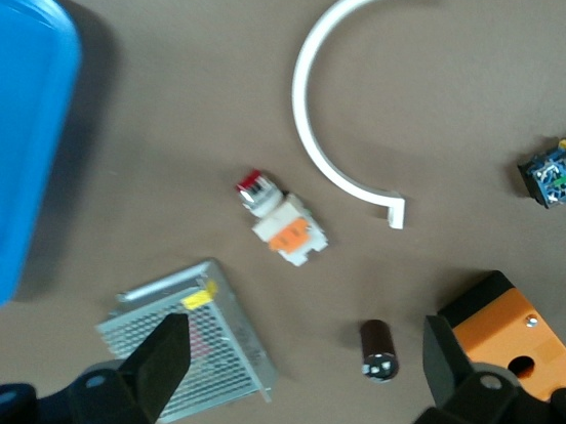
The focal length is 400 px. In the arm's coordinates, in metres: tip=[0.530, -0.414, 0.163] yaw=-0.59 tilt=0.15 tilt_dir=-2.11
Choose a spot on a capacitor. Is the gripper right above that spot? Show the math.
Capacitor: pixel (378, 350)
Where the gripper would land: (316, 216)
Error right in the picture ≈ 0.047 m
Error up in the picture ≈ -0.107 m
Picture right, in the arm's axes = (cos(yaw), sin(yaw)) = (cos(-0.59), sin(-0.59)) = (0.831, -0.556)
Picture up, in the arm's axes = (-sin(yaw), cos(yaw)) = (0.556, 0.831)
Move = error right * picture right + error up * picture up = 0.047 * (0.831, -0.556) + (-0.107) * (0.556, 0.831) = (-0.020, -0.115) m
Target = tip + move = (0.530, -0.414) + (-0.020, -0.115) = (0.510, -0.529) m
Distance to move = sqrt((-0.020)^2 + (-0.115)^2) = 0.117 m
Lined up (within 0.02 m)? 0.117 >= 0.02, so no
